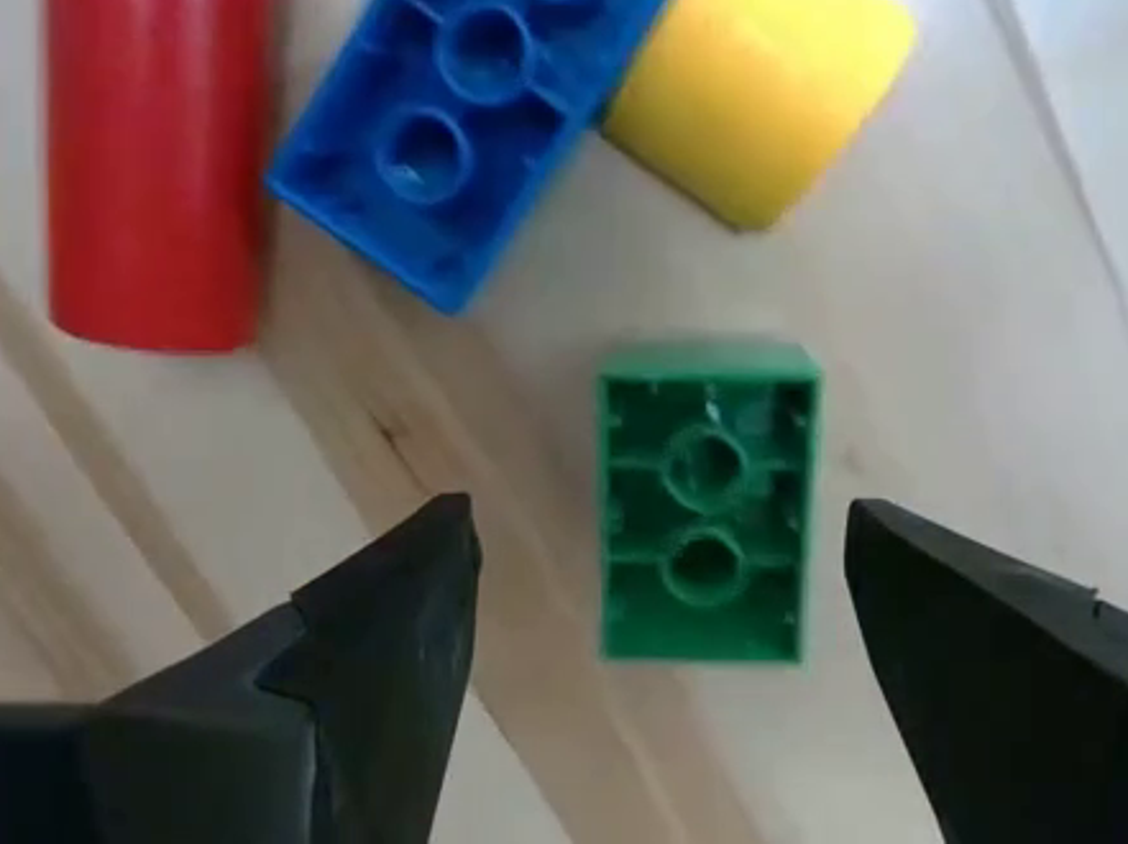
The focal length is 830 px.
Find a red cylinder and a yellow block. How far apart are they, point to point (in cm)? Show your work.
Red cylinder: at (149, 131), depth ≈ 10.8 cm
Yellow block: at (758, 52), depth ≈ 10.5 cm
Gap in the image plane ≈ 8.0 cm
Depth gap = 10.8 - 10.5 = 0.3 cm
Straight-line distance = sqrt(gap in the image plane^2 + depth gap^2) = sqrt(8.0^2 + 0.3^2) = 8.0 cm
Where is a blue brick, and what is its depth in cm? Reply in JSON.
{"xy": [492, 101], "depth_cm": 10.7}
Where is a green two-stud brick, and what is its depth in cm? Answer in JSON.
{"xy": [709, 538], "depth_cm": 12.7}
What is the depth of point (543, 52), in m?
0.107
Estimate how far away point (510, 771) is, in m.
0.166
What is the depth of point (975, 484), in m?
0.141
